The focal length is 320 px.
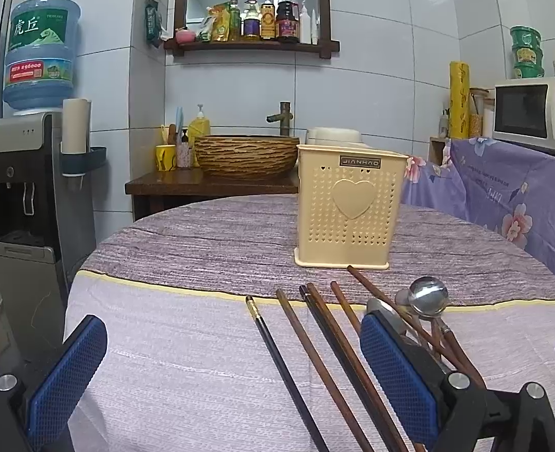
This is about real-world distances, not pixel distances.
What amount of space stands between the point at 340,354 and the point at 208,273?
20.1 centimetres

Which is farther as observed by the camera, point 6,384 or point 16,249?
point 16,249

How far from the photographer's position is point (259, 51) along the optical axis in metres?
1.265

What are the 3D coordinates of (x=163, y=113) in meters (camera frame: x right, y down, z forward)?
(-0.504, -0.511, 1.292)

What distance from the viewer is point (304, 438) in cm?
16.8

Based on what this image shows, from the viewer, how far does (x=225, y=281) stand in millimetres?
368

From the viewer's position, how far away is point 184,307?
1.007 feet

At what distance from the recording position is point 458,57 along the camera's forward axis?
128.8cm

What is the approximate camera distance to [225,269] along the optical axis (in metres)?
0.398

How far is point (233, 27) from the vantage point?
1.155 m

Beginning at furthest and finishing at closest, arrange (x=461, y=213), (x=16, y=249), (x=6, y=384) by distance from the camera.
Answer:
(x=461, y=213) > (x=16, y=249) > (x=6, y=384)

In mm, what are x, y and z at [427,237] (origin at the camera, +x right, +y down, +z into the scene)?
(287, 22, 553)

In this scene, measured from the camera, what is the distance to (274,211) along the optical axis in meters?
0.667

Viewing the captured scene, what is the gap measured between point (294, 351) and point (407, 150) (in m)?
1.416

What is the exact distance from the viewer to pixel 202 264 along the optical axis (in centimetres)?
40.5

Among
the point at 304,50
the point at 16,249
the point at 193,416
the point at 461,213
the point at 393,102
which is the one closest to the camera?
the point at 193,416

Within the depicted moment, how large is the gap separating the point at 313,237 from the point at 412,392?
1.111 feet

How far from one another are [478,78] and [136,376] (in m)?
1.679

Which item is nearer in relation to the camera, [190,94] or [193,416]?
[193,416]

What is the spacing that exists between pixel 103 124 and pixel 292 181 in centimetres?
69.5

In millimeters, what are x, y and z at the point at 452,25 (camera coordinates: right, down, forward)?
(978, -1035, 1233)

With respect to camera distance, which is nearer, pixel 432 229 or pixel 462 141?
pixel 432 229

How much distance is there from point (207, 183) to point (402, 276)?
723 millimetres
